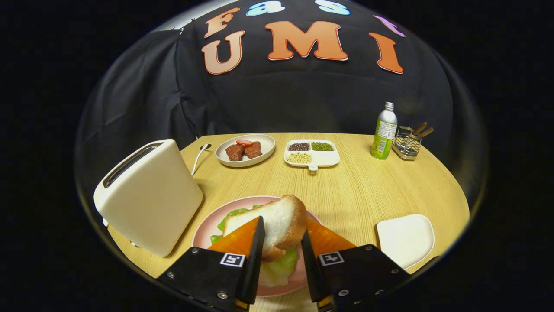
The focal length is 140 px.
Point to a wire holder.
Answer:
(408, 143)

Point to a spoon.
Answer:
(204,147)

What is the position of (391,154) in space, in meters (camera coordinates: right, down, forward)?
(0.420, -0.034, 0.422)

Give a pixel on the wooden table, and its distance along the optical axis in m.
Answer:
(346, 190), 0.298 m

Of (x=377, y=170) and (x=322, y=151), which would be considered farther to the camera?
(x=322, y=151)

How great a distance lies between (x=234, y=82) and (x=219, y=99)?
0.548 ft

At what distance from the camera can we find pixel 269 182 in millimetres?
351

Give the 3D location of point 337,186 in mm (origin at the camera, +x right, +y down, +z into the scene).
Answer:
(136, 67, 317)

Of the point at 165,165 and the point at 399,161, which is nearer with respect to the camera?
the point at 165,165

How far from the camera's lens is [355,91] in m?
0.524

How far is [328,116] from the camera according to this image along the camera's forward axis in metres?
0.643

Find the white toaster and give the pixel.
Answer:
(149, 195)

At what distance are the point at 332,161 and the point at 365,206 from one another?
0.619ft

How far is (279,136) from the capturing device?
24.56 inches

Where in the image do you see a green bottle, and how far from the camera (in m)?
(384,132), 0.338 m

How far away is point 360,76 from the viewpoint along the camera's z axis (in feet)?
1.515

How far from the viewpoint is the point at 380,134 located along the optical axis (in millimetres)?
357

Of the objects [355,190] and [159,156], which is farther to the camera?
[355,190]

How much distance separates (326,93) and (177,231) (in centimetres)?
77.1

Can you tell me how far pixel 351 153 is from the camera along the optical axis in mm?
457

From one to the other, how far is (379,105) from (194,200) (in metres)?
0.833

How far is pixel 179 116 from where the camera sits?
2.446 feet

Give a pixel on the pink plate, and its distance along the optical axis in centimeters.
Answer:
[207, 230], 18.7 centimeters
